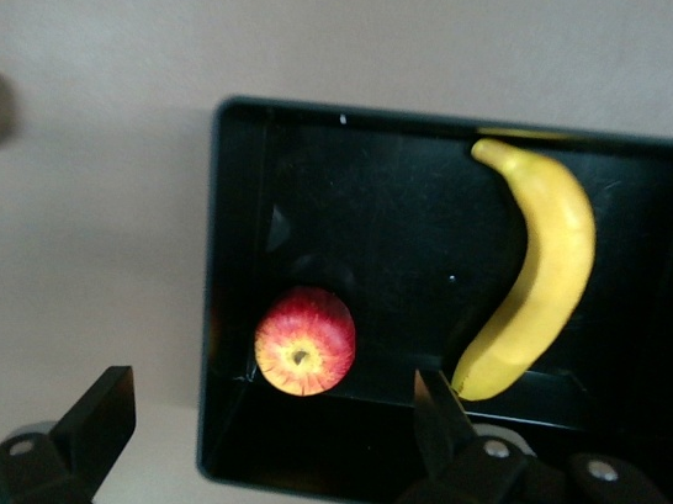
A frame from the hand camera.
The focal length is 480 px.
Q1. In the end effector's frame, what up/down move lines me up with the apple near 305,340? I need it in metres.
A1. down 0.034 m

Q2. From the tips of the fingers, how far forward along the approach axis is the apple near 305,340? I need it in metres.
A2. around 0.146 m

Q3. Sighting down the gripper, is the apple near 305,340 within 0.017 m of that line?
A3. nope

